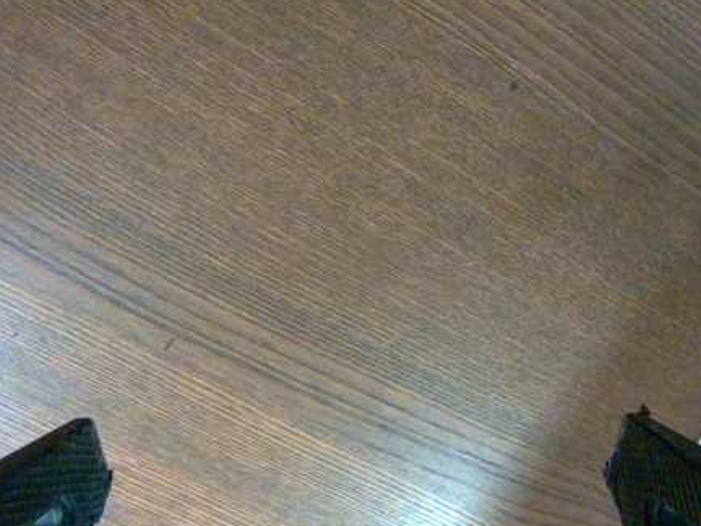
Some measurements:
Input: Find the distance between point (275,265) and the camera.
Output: 222 millimetres
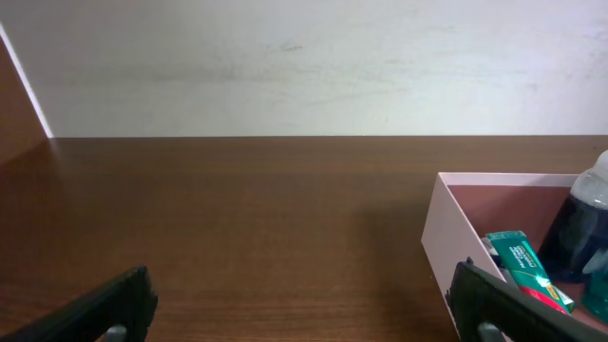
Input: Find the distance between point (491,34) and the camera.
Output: 531 millimetres
